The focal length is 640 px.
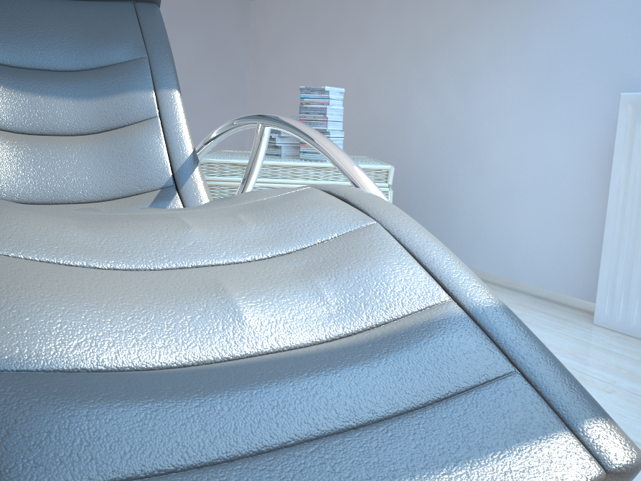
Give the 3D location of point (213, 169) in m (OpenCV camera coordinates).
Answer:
(-0.40, -0.26, 2.36)

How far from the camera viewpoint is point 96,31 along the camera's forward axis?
1.72 meters

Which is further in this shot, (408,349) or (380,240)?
(380,240)

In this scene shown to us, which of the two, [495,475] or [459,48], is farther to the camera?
[459,48]

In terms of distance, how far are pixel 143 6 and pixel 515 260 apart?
1744 millimetres

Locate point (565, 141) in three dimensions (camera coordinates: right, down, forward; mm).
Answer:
(942, -379, 2427)

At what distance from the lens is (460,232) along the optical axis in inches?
115

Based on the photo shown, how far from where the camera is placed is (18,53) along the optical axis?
1.59 metres

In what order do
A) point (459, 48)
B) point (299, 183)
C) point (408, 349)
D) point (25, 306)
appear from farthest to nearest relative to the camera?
point (459, 48) → point (299, 183) → point (408, 349) → point (25, 306)

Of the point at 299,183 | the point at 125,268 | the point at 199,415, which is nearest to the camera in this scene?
the point at 199,415

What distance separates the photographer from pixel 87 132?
62.3 inches

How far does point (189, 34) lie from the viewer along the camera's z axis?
4366 mm

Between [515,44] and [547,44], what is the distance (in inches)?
6.4

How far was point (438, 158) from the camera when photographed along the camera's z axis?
9.92 feet

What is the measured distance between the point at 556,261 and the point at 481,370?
6.49 feet

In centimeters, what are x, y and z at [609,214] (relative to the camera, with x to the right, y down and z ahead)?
(99, -9, 215)

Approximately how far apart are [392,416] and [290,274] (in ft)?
0.77

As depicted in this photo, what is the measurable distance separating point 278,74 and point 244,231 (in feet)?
11.8

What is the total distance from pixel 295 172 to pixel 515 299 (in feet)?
3.32

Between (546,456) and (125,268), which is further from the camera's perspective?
(125,268)

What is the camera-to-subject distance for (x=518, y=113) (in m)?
2.61

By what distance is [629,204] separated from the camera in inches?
82.4

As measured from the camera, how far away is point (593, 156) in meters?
2.33
